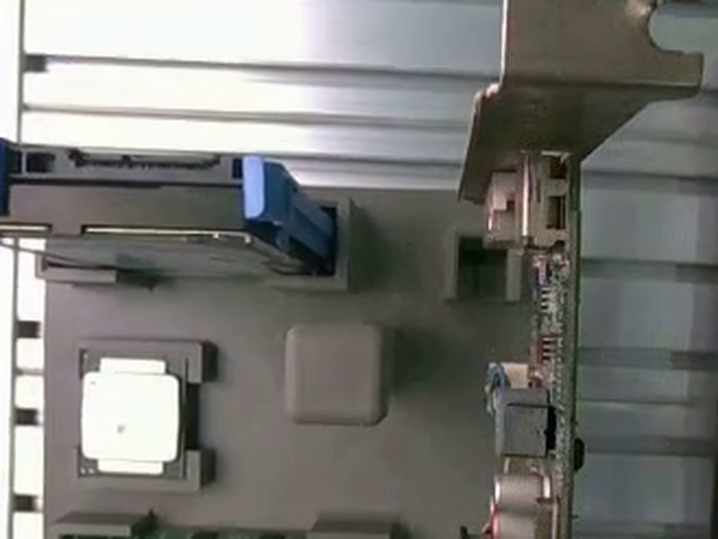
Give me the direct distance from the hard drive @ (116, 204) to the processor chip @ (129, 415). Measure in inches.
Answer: Roughly 6 inches in a straight line.
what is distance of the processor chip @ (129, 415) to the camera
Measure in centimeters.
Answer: Its depth is about 38 centimeters.
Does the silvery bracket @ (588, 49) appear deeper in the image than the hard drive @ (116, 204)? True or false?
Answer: False
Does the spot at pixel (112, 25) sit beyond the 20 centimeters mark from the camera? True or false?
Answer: True
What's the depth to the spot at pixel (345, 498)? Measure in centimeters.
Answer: Estimated at 38 centimeters.
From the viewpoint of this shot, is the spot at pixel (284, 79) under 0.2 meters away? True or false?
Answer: False
